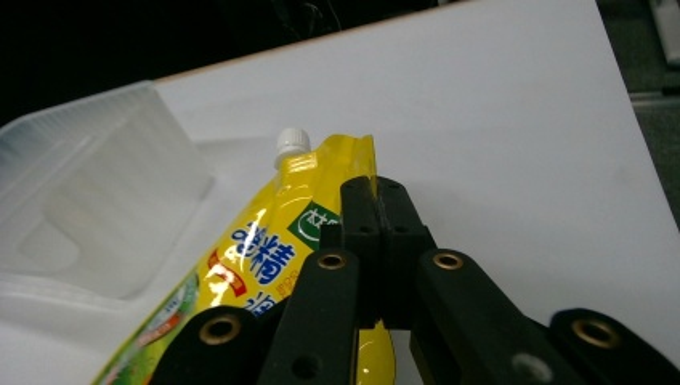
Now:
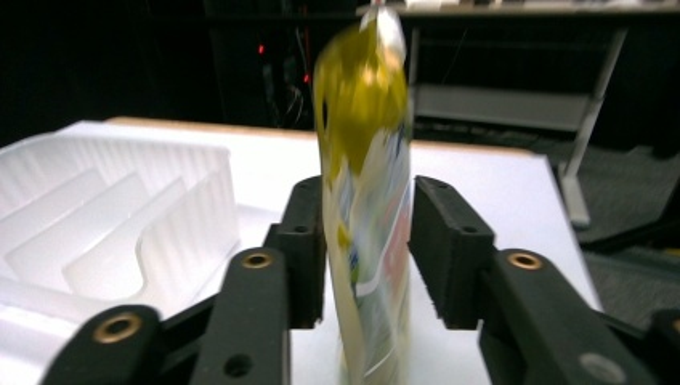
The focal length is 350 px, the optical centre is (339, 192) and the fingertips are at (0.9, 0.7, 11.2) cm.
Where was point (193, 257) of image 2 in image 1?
[142, 208]
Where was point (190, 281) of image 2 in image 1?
[150, 232]
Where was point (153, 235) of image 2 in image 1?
[67, 196]
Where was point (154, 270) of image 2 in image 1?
[87, 231]
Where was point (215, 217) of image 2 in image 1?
[161, 162]
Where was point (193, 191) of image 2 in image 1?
[109, 141]
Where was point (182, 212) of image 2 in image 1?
[101, 166]
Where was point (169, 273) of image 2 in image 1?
[111, 231]
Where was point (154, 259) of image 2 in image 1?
[82, 220]
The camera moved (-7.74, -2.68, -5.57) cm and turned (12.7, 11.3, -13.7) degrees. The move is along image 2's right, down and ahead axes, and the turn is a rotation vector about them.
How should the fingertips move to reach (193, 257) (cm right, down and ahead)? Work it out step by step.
Same point in image 1: (142, 208)
Lens distortion: small
With the camera's turn undone = (142, 208) rotated by (-12.7, -11.3, 13.7) degrees = (25, 230)
Shift in x = 25 - 193 = -168 px
Pixels from centre = 25 - 339 = -314 px
Depth = (focal length * move right - pixels from centre * move ahead) / shift = (350 * (-7.74) - (-314) * (-5.57)) / (-168) = (-2709 - 1748.98) / (-168) = -4457.98 / (-168) = 26.5 cm
Right of the camera = (x - centre x) * depth / focal length = (193 - 339) * 26.5 / 350 = -11.1 cm
Down from the camera = (y - centre y) * depth / focal length = (257 - 192) * 26.5 / 350 = 4.9 cm
From the fingertips = (right, down, depth) - fingertips = (-11.1, 4.9, 26.5) - (0.9, 0.7, 11.2) = (-12.0, 4.2, 15.3) cm
Between the fingers? no
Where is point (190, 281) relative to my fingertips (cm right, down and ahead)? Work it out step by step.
Same point in image 1: (150, 232)
Lens distortion: small
With the camera's turn undone = (150, 232) rotated by (-12.7, -11.3, 13.7) degrees = (23, 260)
Shift in x = 23 - 190 = -167 px
Pixels from centre = 23 - 339 = -316 px
Depth = (focal length * move right - pixels from centre * move ahead) / shift = (350 * (-7.74) - (-316) * (-5.57)) / (-167) = (-2709 - 1760.12) / (-167) = -4469.12 / (-167) = 26.8 cm
Right of the camera = (x - centre x) * depth / focal length = (190 - 339) * 26.8 / 350 = -11.4 cm
Down from the camera = (y - centre y) * depth / focal length = (281 - 192) * 26.8 / 350 = 6.8 cm
From the fingertips = (right, down, depth) - fingertips = (-11.4, 6.8, 26.8) - (0.9, 0.7, 11.2) = (-12.3, 6.1, 15.6) cm
Between the fingers? no
